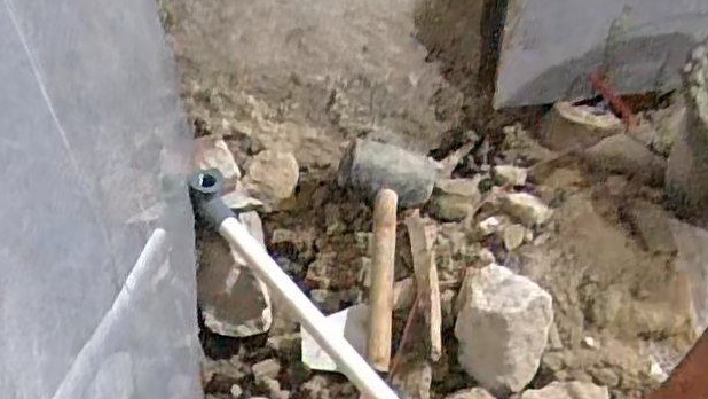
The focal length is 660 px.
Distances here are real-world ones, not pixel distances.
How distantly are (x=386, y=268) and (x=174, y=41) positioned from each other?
351mm

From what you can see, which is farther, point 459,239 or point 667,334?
point 459,239

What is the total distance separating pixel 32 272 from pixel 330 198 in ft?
2.09

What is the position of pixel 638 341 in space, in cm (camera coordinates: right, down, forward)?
(30.1, 14.9, 67.7)

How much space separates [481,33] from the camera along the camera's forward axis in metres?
0.85

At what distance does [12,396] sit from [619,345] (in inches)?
24.28

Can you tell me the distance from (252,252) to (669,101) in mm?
606

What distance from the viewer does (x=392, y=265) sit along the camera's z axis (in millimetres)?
759

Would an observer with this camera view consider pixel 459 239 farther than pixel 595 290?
Yes

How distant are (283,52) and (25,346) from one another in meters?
0.62

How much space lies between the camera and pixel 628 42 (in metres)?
0.82

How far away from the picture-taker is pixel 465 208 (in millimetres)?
807

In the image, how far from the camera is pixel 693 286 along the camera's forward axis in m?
0.68

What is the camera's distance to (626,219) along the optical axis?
2.449ft

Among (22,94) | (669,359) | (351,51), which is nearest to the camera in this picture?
(22,94)

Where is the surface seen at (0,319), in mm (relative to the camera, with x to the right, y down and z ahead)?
(-109, 37, 208)

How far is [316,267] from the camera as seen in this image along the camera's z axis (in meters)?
0.81

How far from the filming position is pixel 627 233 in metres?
0.73

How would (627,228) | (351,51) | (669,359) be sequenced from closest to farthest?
(669,359), (627,228), (351,51)

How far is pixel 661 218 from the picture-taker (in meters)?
0.74

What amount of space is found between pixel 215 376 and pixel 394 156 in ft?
1.08

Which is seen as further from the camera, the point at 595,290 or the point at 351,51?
the point at 351,51

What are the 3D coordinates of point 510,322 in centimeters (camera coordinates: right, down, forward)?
(15.1, 11.9, 62.6)
